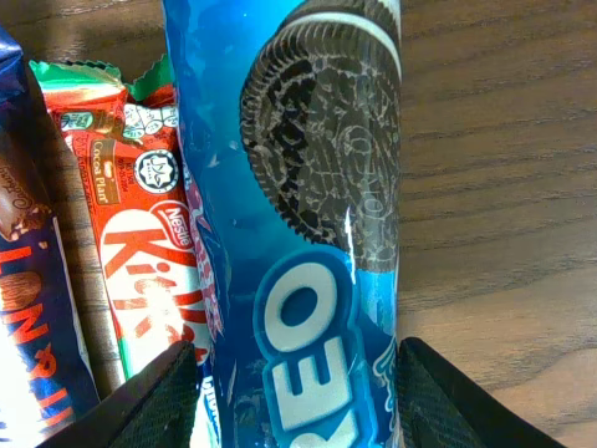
### Camera-to-pixel [551, 320] range in cm? Digits only.
11.5

### Camera-to-pixel [575, 85] range in cm? Digits only.
10.0

### Camera-to-pixel [9, 355] range in cm? Digits only.
9.6

